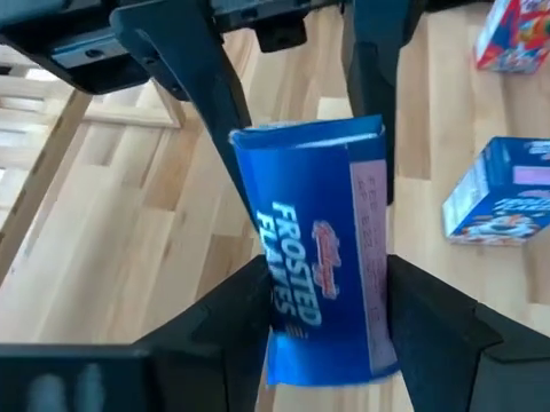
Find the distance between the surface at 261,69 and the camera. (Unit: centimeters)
Roughly 47.8 centimeters from the viewpoint.
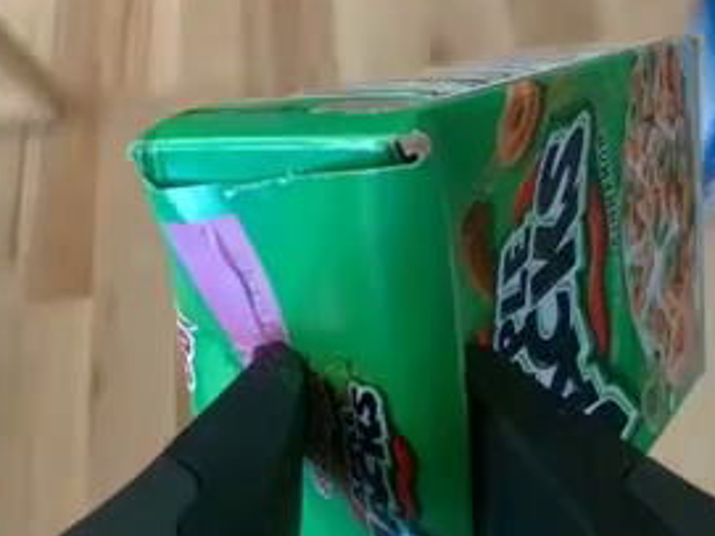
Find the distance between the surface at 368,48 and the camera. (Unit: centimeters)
Roughly 44.2 centimeters from the viewpoint.
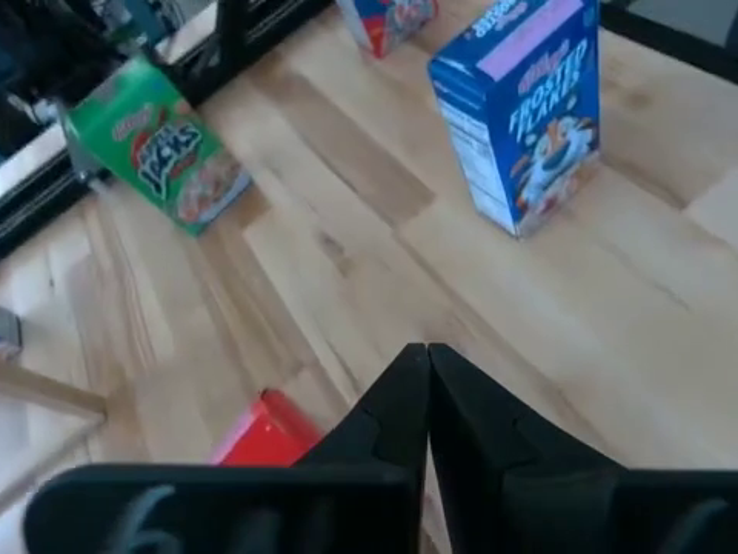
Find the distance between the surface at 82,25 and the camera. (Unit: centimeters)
Roughly 44.7 centimeters from the viewpoint.
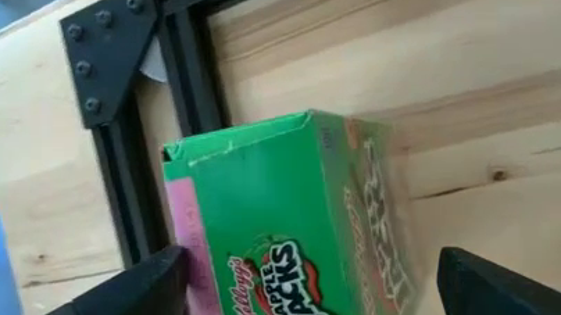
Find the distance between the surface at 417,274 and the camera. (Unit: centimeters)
Roughly 19.0 centimeters from the viewpoint.
